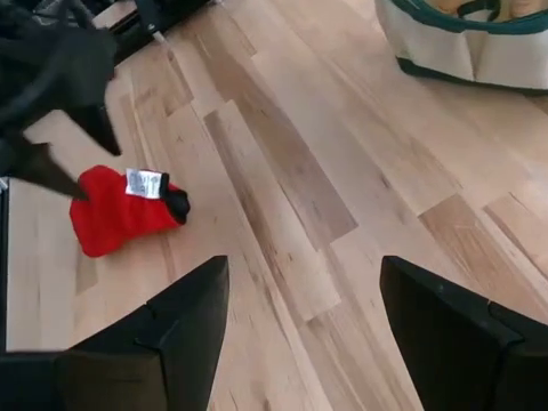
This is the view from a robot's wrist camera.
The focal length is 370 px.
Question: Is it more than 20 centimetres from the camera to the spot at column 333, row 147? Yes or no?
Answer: Yes

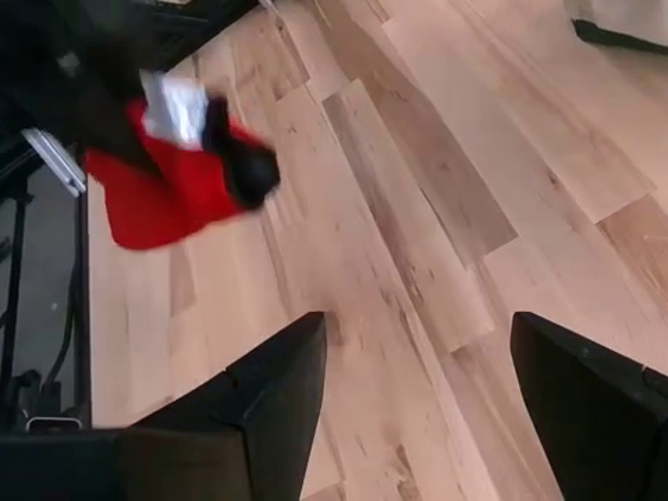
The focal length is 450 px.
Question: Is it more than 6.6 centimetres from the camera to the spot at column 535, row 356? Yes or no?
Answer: Yes

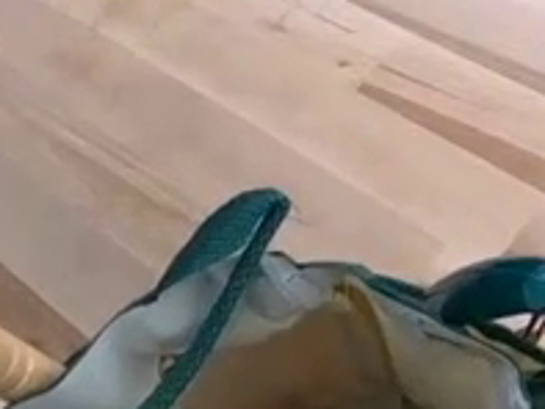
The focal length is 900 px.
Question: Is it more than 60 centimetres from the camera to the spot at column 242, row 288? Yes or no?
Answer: No

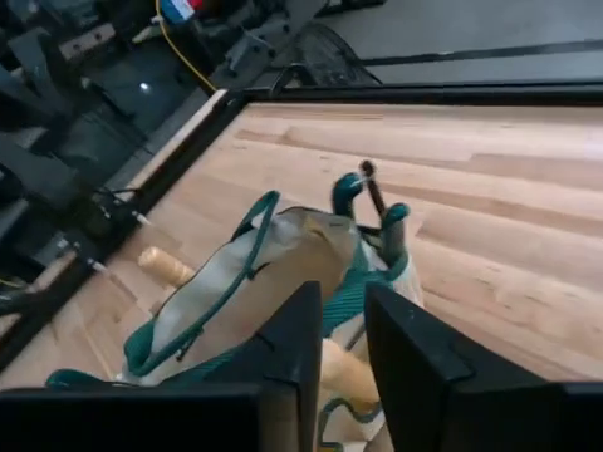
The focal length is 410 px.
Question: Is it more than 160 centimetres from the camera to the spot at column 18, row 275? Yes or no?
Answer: No

